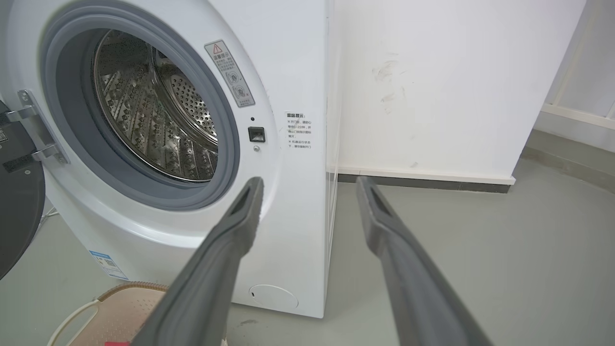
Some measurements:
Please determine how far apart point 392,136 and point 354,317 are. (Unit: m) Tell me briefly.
About 0.622m apart.
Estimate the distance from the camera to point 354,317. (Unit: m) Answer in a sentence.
It's 0.570m away.
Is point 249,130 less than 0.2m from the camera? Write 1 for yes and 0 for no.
0
